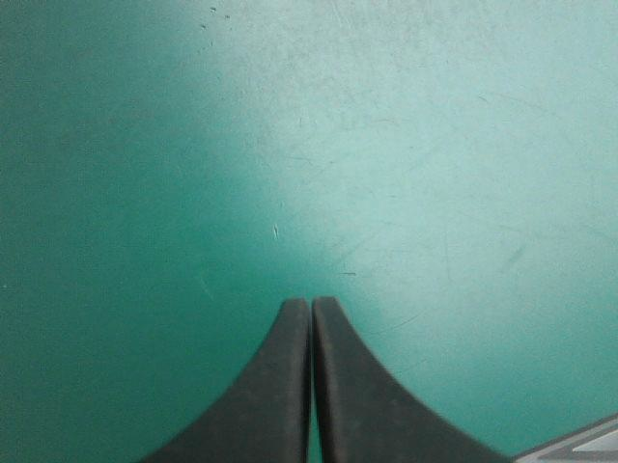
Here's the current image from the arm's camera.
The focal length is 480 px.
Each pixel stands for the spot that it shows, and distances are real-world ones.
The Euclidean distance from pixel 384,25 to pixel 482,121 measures 8.5 cm.
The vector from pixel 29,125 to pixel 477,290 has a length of 29.0 cm.
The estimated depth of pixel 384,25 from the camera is 30.0 cm.
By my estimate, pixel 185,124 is 29.7 cm from the camera.
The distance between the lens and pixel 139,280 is 28.7 cm.
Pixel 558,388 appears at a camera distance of 27.7 cm.
